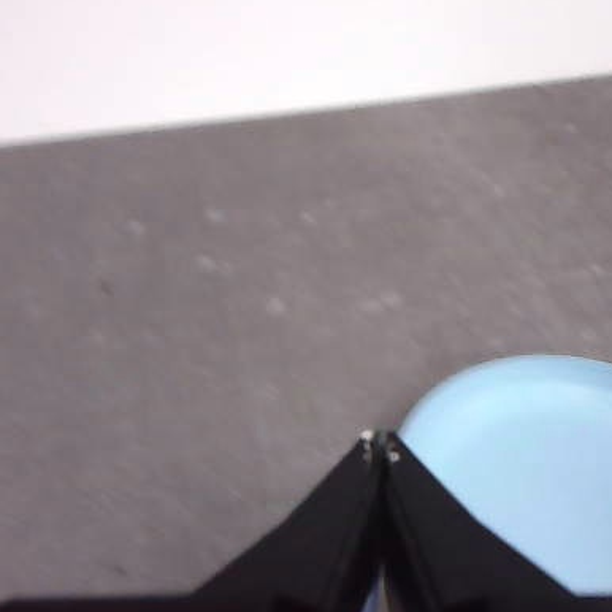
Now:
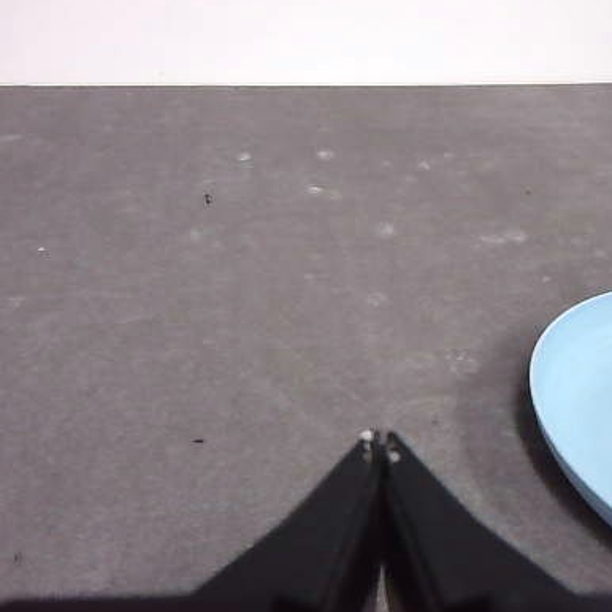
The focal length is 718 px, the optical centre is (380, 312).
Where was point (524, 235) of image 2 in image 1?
[398, 297]
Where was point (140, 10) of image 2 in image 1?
[13, 70]
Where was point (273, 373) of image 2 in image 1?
[179, 488]
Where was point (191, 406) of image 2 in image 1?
[110, 535]
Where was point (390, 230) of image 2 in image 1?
[278, 306]
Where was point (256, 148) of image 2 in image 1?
[146, 214]
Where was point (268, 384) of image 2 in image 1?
[176, 501]
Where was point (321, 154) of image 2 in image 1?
[210, 215]
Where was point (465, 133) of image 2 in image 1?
[346, 173]
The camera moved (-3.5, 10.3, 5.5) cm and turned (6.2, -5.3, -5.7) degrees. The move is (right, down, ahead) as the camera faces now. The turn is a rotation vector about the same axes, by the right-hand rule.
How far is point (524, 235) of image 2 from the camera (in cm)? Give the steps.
In image 1: (398, 297)
Lens distortion: small
With the camera's turn undone = (398, 297) rotated by (-6.2, 5.3, 5.7) degrees = (462, 380)
Parallax in y = 380 − 235 = 145 px
Pixels from centre = 380 − 312 = 68 px
Depth = (focal length × move down − pixels from centre × move ahead) ÷ parallax = (718 × 10.3 − 68 × 5.5) ÷ 145 = (7395.4 − 374) ÷ 145 = 7021.4 ÷ 145 = 48.4 cm
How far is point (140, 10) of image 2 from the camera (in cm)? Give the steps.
In image 1: (13, 70)
Lens distortion: small
With the camera's turn undone = (13, 70) rotated by (-6.2, 5.3, 5.7) degrees = (123, 132)
Parallax in y = 132 − 10 = 122 px
Pixels from centre = 132 − 312 = -180 px
Depth = (focal length × move down − pixels from centre × move ahead) ÷ parallax = (718 × 10.3 − (-180) × 5.5) ÷ 122 = (7395.4 − (-990)) ÷ 122 = 8385.4 ÷ 122 = 68.7 cm
